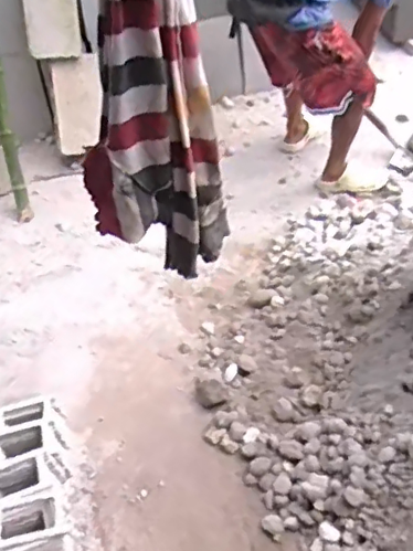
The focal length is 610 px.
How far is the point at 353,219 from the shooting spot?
216.7cm

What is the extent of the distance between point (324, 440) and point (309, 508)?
16.5 cm

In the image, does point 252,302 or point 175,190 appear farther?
point 252,302

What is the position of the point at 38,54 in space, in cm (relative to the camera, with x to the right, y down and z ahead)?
(-69.9, -91.8, 252.9)

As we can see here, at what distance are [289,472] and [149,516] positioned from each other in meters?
0.347

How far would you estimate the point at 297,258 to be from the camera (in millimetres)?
2029

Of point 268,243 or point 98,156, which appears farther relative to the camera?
point 268,243

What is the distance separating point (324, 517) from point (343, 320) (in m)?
0.561

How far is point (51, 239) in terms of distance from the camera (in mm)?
2268

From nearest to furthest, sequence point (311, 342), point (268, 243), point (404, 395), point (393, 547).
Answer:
point (393, 547) < point (404, 395) < point (311, 342) < point (268, 243)

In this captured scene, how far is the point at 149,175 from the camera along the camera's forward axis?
28.91 inches

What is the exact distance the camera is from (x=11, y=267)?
2201 millimetres

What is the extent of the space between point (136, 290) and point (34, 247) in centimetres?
46.7

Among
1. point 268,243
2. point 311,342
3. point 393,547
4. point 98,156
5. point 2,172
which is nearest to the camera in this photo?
point 98,156

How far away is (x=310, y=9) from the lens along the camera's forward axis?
181.5 centimetres

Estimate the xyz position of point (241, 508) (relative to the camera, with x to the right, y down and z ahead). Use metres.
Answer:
(0.081, 0.539, 1.440)

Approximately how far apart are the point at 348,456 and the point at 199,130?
0.924 meters

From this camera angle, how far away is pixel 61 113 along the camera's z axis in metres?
2.823

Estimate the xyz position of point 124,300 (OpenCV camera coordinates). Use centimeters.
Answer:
(-26.8, 8.2, 201.1)

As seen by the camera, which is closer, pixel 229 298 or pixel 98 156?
pixel 98 156

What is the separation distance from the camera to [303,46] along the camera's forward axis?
1879 millimetres

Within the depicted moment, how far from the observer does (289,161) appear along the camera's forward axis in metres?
2.615

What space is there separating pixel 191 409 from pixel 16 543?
1.887ft
